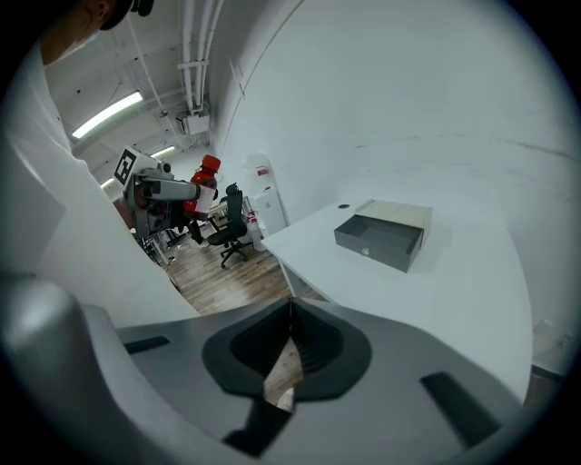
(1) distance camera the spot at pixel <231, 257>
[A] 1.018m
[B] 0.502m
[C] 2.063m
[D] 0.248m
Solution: C
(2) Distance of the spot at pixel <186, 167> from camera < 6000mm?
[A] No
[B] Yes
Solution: B
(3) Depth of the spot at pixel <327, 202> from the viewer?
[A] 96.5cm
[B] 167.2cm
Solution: A
